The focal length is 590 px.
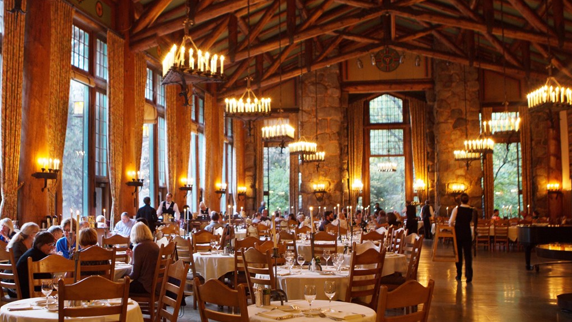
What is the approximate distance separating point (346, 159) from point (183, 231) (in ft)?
41.7

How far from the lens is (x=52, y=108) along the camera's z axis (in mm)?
10947

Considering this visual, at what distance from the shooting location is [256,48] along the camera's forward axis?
59.8 ft

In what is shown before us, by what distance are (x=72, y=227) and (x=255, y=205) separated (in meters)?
17.1

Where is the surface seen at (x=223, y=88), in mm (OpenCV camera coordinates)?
(-2384, -2771, 22252)

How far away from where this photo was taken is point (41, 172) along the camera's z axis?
10.1 m

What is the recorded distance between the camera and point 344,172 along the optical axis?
78.7 ft

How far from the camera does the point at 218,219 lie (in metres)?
14.6

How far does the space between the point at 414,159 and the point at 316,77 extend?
5.27m

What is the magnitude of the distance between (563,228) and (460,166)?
462 inches

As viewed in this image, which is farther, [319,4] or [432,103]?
[432,103]

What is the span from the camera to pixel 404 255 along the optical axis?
822 centimetres

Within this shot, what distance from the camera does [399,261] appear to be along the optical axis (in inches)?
310

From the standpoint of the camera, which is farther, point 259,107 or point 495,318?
point 259,107

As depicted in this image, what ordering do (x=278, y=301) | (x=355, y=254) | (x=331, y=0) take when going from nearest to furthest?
(x=278, y=301)
(x=355, y=254)
(x=331, y=0)

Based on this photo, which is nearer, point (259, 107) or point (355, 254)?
point (355, 254)

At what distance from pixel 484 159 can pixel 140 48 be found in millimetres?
13812

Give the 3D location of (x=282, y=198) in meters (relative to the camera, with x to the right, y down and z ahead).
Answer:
(-0.16, 1.65, 25.84)

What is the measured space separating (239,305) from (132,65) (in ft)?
39.6

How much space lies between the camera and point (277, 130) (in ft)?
55.1

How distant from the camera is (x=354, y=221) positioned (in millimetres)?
18863

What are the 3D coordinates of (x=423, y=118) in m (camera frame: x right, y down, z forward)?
(5.53, -1.71, 24.45)

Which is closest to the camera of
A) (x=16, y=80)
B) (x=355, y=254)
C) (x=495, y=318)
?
(x=355, y=254)
